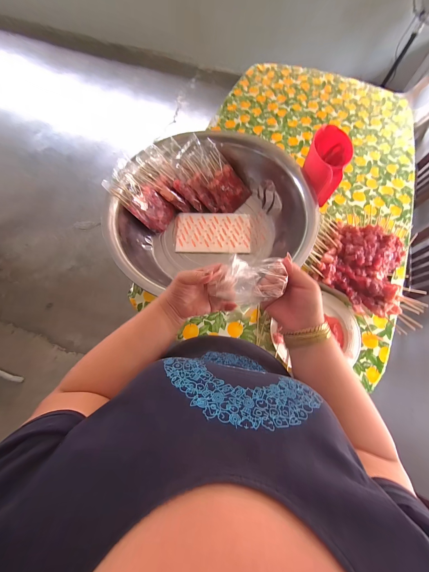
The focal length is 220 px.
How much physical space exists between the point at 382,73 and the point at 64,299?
2867 mm

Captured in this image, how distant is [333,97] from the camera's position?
1.01 metres

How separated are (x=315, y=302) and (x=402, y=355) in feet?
3.41

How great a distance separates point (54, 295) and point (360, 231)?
1.61m

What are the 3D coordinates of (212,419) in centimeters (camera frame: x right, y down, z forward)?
(-0.2, 11.8, 19.9)

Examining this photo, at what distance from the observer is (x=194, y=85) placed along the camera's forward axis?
201.3cm

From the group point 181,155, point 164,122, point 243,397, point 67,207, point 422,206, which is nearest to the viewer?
point 243,397

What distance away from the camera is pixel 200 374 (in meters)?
0.24

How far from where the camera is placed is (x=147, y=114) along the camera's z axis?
1.92m

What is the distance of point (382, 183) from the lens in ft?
2.79

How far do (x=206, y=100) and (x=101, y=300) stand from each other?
190.2 centimetres

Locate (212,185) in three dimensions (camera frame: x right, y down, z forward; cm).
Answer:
(-0.7, -33.9, 74.9)

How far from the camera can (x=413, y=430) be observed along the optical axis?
896mm

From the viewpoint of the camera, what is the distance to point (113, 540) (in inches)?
5.13

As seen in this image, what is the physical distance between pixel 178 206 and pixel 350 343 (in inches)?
27.09

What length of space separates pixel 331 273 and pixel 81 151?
2.01 m

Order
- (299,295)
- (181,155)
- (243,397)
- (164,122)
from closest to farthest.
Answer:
(243,397) → (299,295) → (181,155) → (164,122)

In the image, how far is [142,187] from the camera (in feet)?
2.26

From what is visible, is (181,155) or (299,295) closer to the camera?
(299,295)

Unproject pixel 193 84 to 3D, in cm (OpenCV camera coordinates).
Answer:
(-19.5, -183.9, 201.6)

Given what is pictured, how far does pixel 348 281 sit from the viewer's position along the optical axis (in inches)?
25.37

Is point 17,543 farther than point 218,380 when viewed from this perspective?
No

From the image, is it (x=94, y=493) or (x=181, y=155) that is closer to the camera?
(x=94, y=493)
